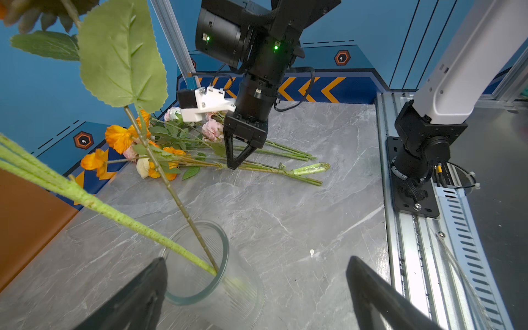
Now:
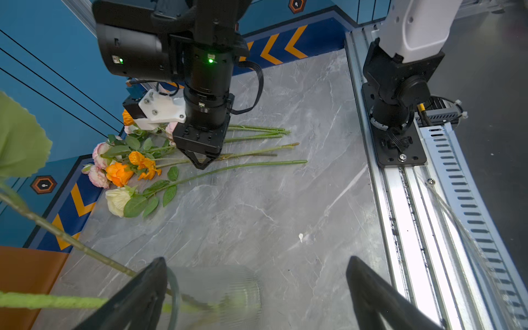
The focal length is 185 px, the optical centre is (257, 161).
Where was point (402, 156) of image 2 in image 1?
[417, 205]
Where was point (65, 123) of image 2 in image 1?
hidden
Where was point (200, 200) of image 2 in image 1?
[220, 195]
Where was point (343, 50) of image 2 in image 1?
[373, 106]
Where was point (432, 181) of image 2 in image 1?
[443, 235]
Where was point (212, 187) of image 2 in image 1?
[234, 187]
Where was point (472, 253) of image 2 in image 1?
[474, 308]
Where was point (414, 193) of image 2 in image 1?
[424, 241]
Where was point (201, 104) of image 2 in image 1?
moved
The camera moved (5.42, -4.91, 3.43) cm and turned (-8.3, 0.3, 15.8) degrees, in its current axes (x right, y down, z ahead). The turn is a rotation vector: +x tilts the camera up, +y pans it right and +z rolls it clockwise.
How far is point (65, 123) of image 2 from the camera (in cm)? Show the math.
Match in image 1: hidden, so can't triangulate
Depth ≈ 51.8 cm
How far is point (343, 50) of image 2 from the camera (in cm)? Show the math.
Match in image 1: (373, 106)
Lens distortion: small, but non-square pixels can throw off triangulation
Depth ≈ 50.5 cm
